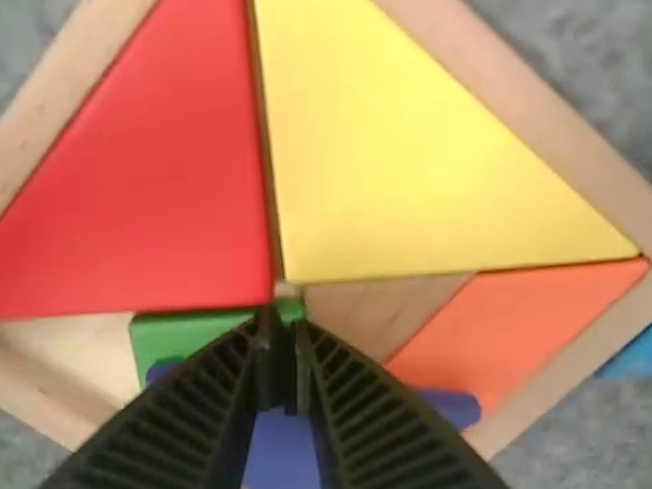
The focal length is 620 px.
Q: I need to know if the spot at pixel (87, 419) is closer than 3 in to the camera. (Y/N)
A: N
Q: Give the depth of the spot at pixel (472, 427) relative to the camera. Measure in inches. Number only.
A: 5.3
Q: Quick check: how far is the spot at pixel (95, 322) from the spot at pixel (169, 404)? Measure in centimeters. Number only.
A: 4.4
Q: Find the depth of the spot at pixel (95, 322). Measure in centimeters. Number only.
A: 13.3
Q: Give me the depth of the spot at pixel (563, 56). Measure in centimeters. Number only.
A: 11.6
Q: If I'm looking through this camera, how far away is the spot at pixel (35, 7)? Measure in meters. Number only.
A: 0.114
